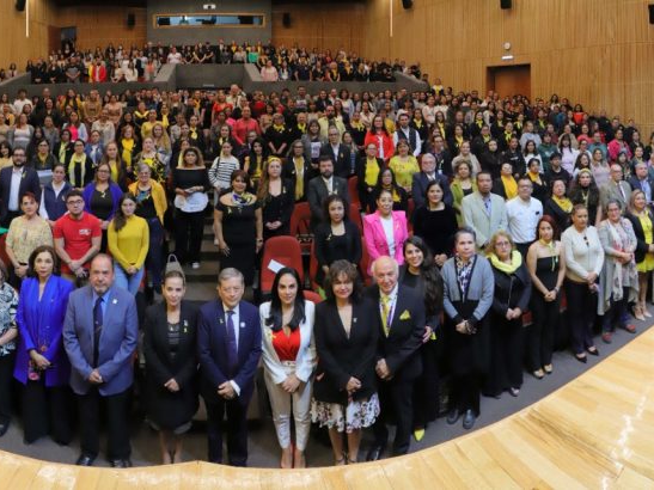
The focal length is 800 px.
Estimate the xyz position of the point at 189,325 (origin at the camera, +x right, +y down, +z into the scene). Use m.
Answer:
(-0.80, 0.47, 4.61)

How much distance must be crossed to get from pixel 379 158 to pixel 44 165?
348cm

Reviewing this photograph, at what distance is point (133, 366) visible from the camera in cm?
500

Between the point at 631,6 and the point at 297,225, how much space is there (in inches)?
480

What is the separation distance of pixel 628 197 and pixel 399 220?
3.32 metres

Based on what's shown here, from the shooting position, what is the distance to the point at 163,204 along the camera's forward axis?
6905mm

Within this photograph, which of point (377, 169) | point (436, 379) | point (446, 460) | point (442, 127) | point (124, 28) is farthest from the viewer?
point (124, 28)

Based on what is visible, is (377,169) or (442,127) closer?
(377,169)

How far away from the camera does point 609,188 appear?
8.25m

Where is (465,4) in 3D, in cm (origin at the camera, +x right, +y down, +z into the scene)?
(358, -632, 2168)

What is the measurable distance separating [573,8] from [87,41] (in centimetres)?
1685

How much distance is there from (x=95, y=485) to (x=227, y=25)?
26640 millimetres

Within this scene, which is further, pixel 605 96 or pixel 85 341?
pixel 605 96

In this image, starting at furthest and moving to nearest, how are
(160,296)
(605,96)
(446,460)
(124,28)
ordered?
(124,28) > (605,96) > (160,296) > (446,460)

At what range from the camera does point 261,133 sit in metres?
9.83

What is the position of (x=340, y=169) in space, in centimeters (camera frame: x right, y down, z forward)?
(12, -77, 824)

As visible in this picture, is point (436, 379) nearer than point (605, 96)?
Yes

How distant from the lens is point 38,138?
917cm

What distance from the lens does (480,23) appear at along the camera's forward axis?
69.5 feet

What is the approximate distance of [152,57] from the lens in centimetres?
2211

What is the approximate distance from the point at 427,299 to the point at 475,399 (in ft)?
3.00

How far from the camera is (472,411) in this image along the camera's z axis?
5721 millimetres

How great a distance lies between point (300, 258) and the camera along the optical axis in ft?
21.7
